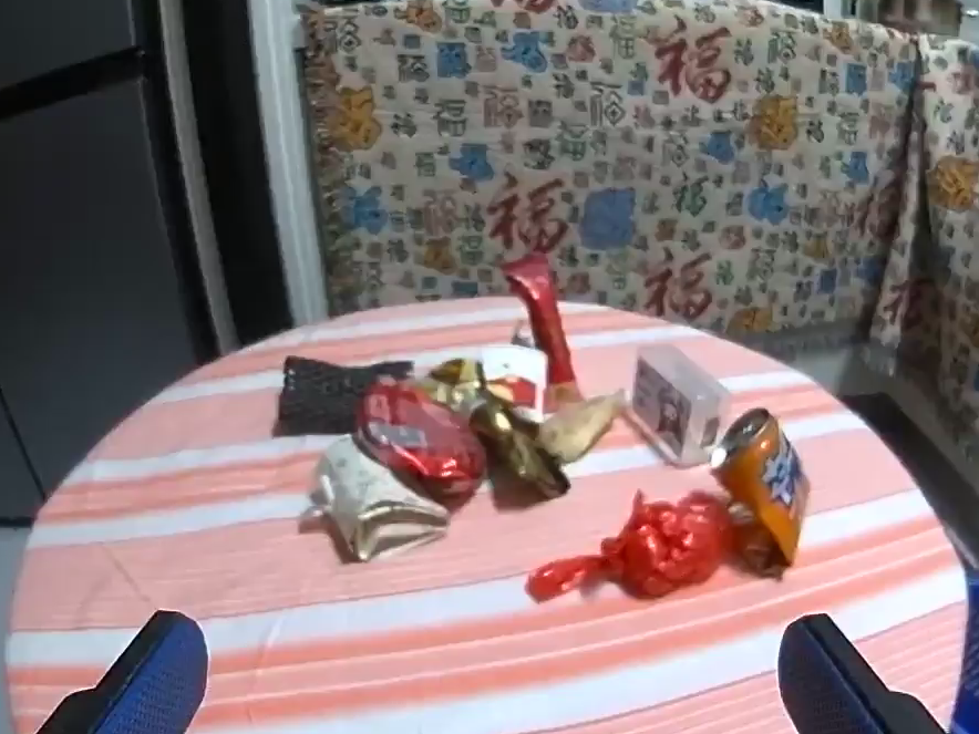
<question>If this photo were mirrored side-to-side, on which side of centre would the red snack bag at pixel 670,548 be: right or left?</question>
<answer>left</answer>
<question>If only the left half of the picture were kept, would the part of the patterned cloth at pixel 707,158 be cropped out?</question>
<answer>yes</answer>
